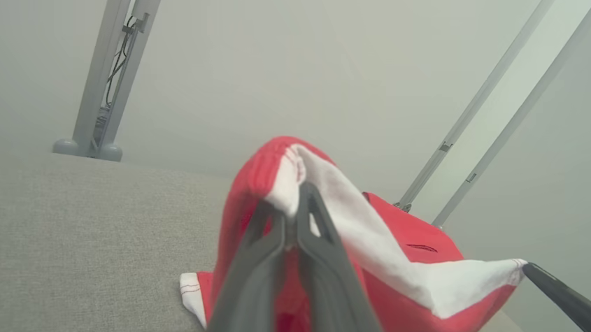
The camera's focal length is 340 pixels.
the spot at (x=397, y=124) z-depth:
103.3 centimeters
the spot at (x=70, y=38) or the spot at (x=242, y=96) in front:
the spot at (x=70, y=38)
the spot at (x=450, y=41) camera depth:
94.9 centimeters
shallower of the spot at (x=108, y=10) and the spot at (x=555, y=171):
the spot at (x=108, y=10)
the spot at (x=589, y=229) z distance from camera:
87.8 centimeters
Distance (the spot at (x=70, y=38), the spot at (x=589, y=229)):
124.2 centimeters
